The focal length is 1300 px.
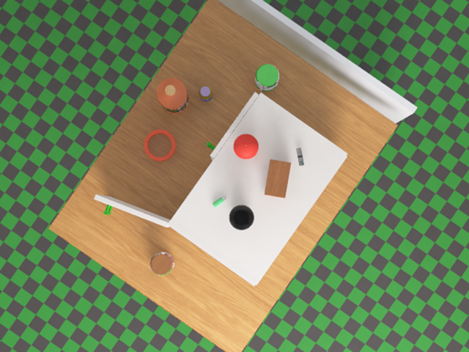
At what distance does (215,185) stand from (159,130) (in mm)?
490

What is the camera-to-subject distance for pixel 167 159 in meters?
4.078

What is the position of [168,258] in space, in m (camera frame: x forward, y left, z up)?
(3.956, 0.202, -0.251)

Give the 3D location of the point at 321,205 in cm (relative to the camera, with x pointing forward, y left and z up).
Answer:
(407.6, -27.2, -9.3)

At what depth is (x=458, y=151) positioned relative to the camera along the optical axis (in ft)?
16.396

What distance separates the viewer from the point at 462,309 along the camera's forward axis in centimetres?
497.8

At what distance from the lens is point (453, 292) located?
196.07 inches

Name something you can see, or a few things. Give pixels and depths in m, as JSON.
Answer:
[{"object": "bottle", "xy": [173, 95], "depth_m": 3.800}, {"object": "cup", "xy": [241, 217], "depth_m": 3.630}]

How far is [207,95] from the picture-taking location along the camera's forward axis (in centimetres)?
397.1

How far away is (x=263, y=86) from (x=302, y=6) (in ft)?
3.736

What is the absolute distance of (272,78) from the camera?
3.938m

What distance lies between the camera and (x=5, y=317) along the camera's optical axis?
4976 millimetres

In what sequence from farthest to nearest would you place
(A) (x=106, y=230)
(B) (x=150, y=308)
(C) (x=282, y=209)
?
(B) (x=150, y=308) > (A) (x=106, y=230) > (C) (x=282, y=209)

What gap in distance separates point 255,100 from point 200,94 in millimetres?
382

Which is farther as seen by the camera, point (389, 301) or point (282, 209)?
point (389, 301)

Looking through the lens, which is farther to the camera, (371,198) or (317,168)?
(371,198)

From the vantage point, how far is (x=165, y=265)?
395.6 cm

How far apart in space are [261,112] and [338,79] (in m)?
0.745
